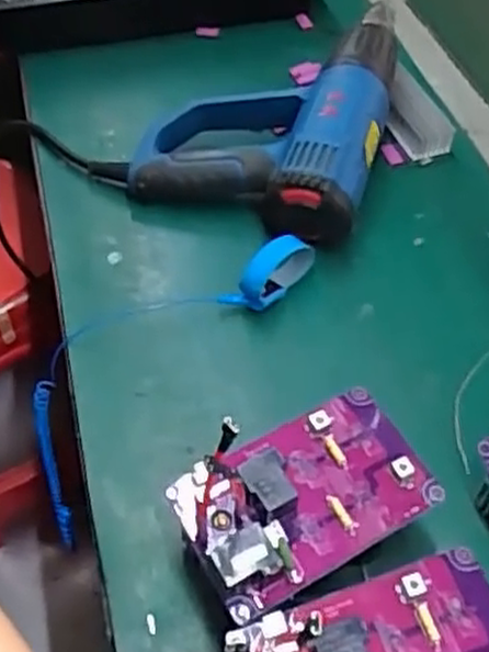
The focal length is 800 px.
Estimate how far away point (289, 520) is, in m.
0.436
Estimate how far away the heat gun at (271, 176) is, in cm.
71.4
